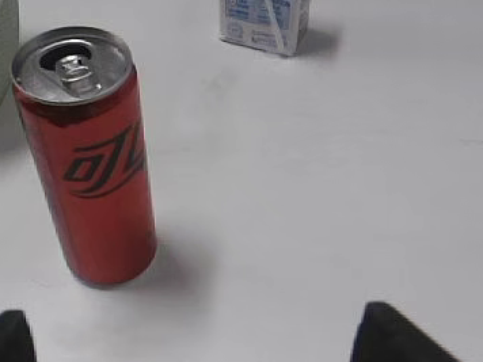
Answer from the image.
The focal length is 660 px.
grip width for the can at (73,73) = 5.1 cm
